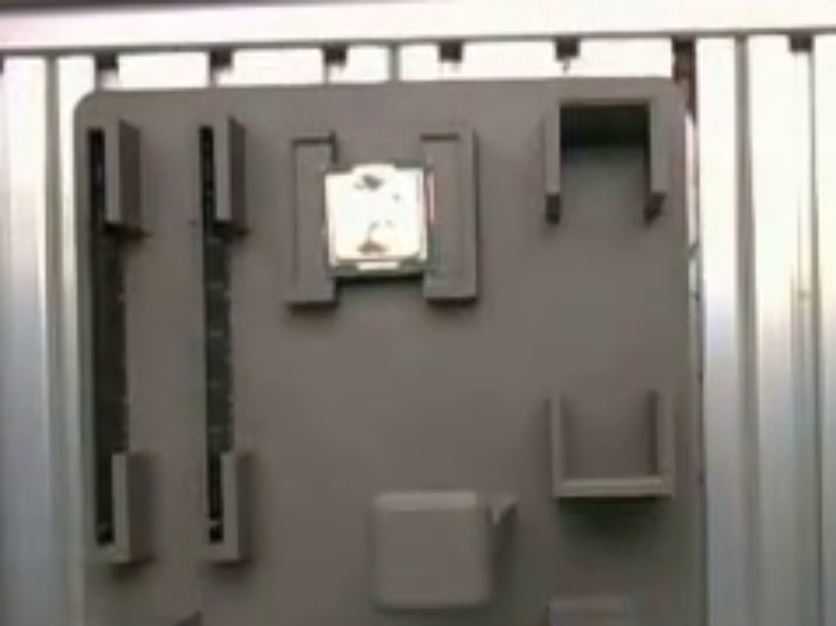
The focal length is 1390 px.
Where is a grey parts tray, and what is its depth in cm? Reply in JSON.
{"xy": [393, 393], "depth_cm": 46.4}
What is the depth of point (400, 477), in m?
0.465
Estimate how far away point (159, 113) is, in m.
0.462
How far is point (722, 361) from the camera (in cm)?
47.1
